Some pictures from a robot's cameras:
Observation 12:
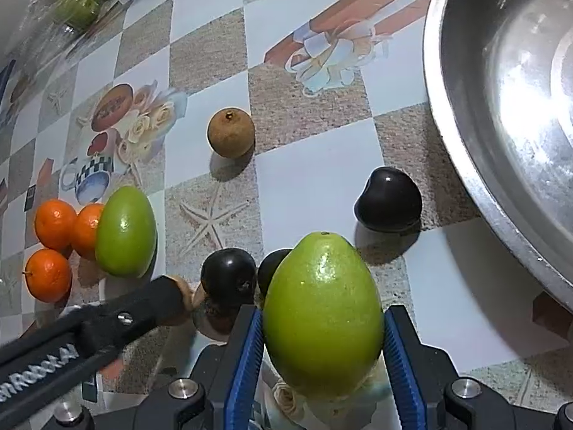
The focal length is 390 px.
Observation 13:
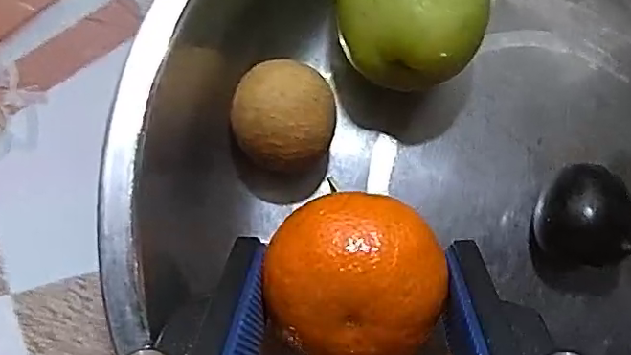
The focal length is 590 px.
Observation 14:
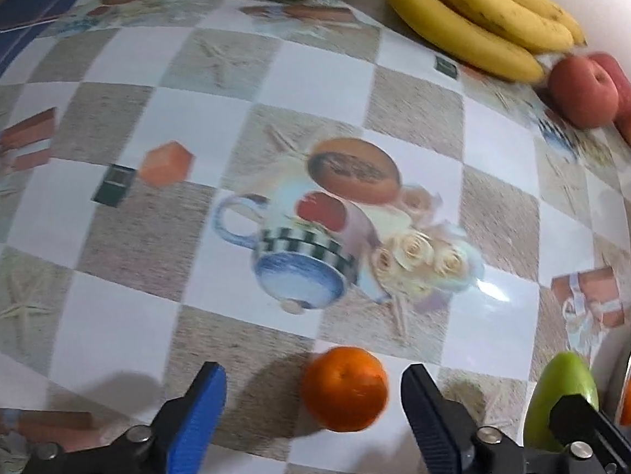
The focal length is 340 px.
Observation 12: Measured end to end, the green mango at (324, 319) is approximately 49 mm.
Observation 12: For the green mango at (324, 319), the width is 34 mm.
